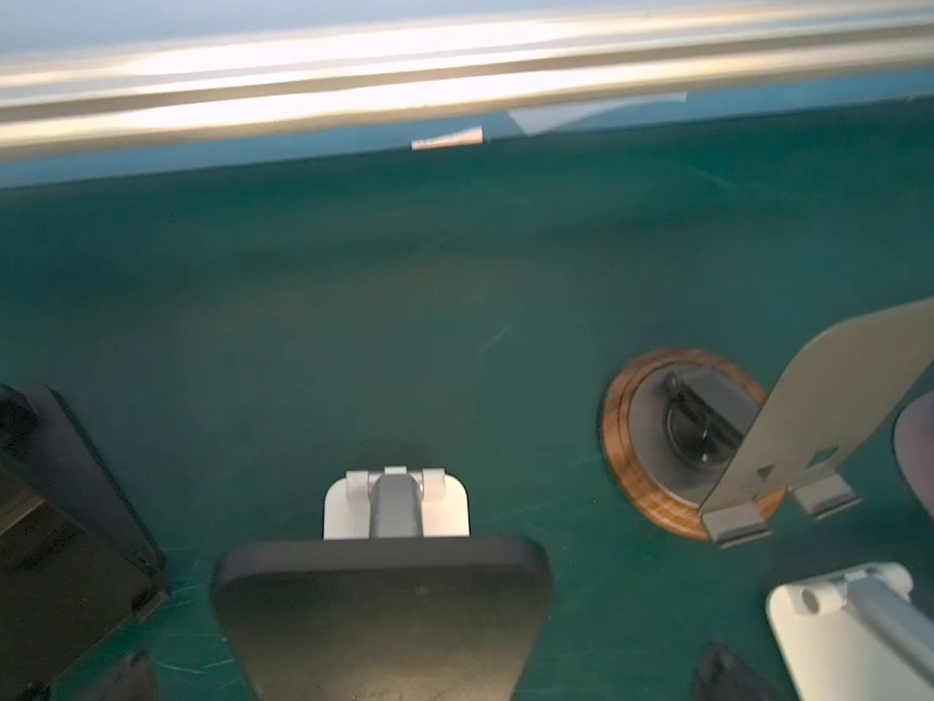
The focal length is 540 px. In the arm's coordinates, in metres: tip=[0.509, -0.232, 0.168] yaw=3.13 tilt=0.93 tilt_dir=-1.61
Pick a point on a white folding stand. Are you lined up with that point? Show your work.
White folding stand: pixel (896, 688)
Spot straight below the gripper: (405, 661)
Gap right in the picture: about 0.210 m
Gap up in the picture: about -0.013 m
Picture right, in the arm's axes = (cos(yaw), sin(yaw)) = (cos(3.13), sin(3.13)) = (-1.000, 0.012)
Picture up, in the arm's axes = (-sin(yaw), cos(yaw)) = (-0.012, -1.000)
Move = gap right * picture right + gap up * picture up = 0.210 * (-1.000, 0.012) + (-0.013) * (-0.012, -1.000) = (-0.210, 0.016) m
Goal = tip + move = (0.509, -0.232) + (-0.210, 0.016) = (0.299, -0.216) m
Length of the move = sqrt((-0.210)^2 + 0.016^2) = 0.211 m
Lined up (within 0.02 m)? 0.211 >= 0.02, so no
